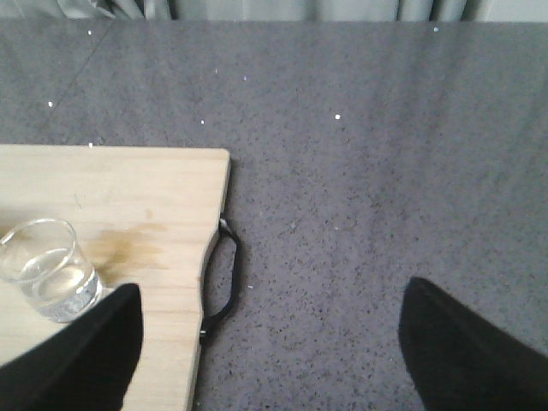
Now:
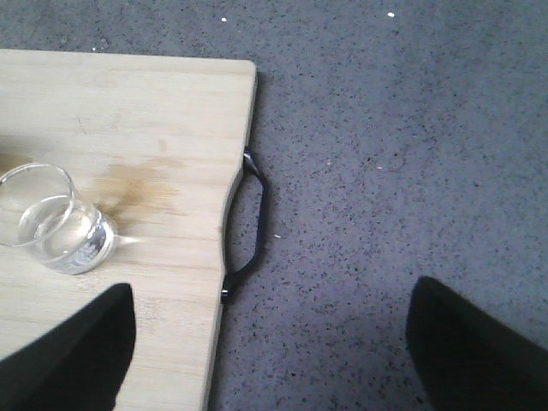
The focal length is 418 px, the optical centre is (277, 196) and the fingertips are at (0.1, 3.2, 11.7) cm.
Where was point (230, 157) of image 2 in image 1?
[208, 220]
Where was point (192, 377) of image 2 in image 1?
[172, 407]
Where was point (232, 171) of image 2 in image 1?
[209, 232]
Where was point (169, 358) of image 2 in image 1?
[150, 392]
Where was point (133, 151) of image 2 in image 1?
[122, 219]
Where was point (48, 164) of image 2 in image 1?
[55, 220]
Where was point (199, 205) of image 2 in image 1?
[179, 259]
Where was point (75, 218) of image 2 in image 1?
[68, 271]
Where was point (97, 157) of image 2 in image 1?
[90, 225]
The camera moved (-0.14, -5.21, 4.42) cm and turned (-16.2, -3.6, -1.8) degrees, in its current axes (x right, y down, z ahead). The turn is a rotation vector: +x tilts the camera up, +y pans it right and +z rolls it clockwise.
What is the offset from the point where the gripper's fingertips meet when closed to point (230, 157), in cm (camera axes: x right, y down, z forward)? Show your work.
Same point in image 1: (208, 220)
Lens distortion: small
Corrected for the turn = (208, 220) rotated by (16.2, 3.6, 1.8) degrees = (235, 99)
Shift in y = 99 - 157 = -58 px
Pixels from centre = 99 - 196 = -97 px
Depth = (focal length * move down - pixels from centre * move ahead) / shift = (418 * (-5.21) - (-97) * 4.42) / (-58) = (-2177.78 - (-428.74)) / (-58) = -1749.04 / (-58) = 30.2 cm
Right of the camera = (x - centre x) * depth / focal length = (230 - 277) * 30.2 / 418 = -3.4 cm
Down from the camera = (y - centre y) * depth / focal length = (157 - 196) * 30.2 / 418 = -2.8 cm
From the fingertips = (right, down, depth) - fingertips = (-3.4, -2.8, 30.2) - (0.1, 3.2, 11.7) = (-3.5, -6.0, 18.5) cm
Between the fingers? no
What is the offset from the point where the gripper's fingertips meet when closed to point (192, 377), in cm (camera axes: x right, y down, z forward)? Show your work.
Same point in image 1: (172, 407)
Lens distortion: small
Corrected for the turn = (172, 407) rotated by (16.2, 3.6, 1.8) degrees = (204, 270)
Shift in y = 270 - 377 = -107 px
Pixels from centre = 270 - 196 = 74 px
Depth = (focal length * move down - pixels from centre * move ahead) / shift = (418 * (-5.21) - 74 * 4.42) / (-107) = (-2177.78 - 327.08) / (-107) = -2504.86 / (-107) = 23.4 cm
Right of the camera = (x - centre x) * depth / focal length = (192 - 277) * 23.4 / 418 = -4.8 cm
Down from the camera = (y - centre y) * depth / focal length = (377 - 196) * 23.4 / 418 = 10.1 cm
From the fingertips = (right, down, depth) - fingertips = (-4.8, 10.1, 23.4) - (0.1, 3.2, 11.7) = (-4.9, 6.9, 11.7) cm
Between the fingers? no
